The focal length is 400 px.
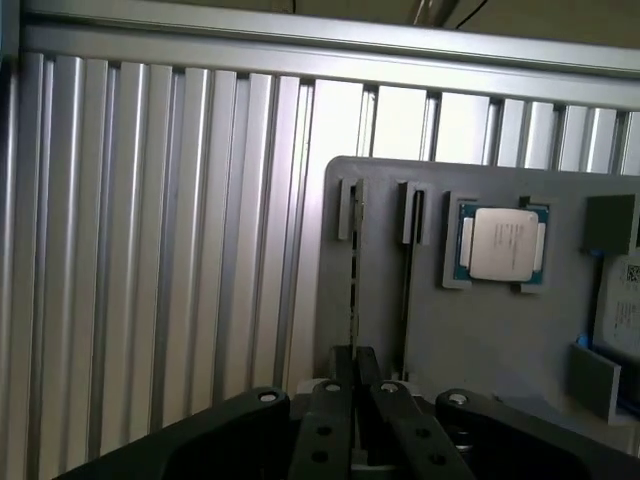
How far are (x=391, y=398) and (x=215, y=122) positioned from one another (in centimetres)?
20.1

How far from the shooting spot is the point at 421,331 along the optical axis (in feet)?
0.805

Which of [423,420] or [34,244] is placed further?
[34,244]

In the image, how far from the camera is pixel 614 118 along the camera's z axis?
246 mm

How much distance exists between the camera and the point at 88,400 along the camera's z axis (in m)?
0.254

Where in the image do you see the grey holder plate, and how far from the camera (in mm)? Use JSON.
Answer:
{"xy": [500, 331], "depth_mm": 245}

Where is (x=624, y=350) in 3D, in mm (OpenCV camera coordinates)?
(170, 59, 216)

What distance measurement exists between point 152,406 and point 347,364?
18.3cm

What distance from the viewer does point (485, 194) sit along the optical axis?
9.45 inches

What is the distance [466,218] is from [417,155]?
0.050 m

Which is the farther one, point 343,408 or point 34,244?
point 34,244

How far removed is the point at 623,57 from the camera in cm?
24.1

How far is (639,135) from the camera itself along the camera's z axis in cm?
24.7

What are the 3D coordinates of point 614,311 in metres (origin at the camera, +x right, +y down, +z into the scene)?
(0.170, 0.038, 0.224)

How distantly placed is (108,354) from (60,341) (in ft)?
0.106

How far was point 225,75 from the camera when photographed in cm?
24.3

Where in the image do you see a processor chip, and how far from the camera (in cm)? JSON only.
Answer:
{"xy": [502, 243], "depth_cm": 22.9}

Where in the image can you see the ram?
(352, 301)

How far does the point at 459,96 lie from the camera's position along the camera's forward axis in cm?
24.4

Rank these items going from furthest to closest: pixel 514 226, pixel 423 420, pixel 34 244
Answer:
pixel 34 244
pixel 514 226
pixel 423 420
